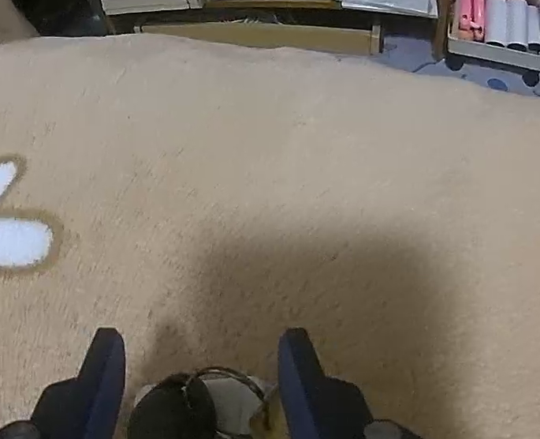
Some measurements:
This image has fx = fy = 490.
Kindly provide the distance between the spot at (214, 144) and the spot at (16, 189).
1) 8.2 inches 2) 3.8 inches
2
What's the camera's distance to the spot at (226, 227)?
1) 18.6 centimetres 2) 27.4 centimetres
1
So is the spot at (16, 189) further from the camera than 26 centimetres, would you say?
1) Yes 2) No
2
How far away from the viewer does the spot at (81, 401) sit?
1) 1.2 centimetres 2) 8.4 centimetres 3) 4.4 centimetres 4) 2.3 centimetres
2
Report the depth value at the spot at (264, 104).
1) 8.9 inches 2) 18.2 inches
1
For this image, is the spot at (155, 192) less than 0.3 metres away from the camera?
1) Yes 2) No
1
